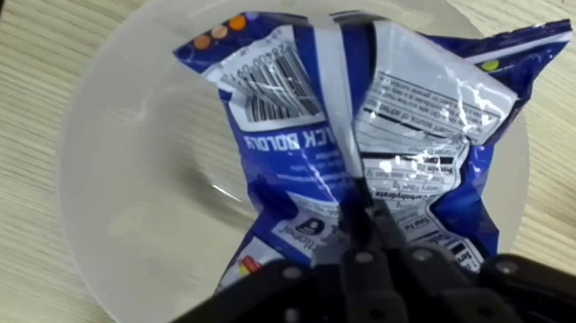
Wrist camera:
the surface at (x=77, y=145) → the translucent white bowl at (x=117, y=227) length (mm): 56
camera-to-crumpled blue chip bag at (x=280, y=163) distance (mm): 166
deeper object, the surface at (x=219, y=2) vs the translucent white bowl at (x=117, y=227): translucent white bowl at (x=117, y=227)
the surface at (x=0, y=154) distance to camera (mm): 291
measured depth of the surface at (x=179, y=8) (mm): 196
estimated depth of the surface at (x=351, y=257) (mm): 123
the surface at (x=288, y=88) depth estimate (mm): 160
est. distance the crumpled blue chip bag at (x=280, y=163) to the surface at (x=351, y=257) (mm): 52
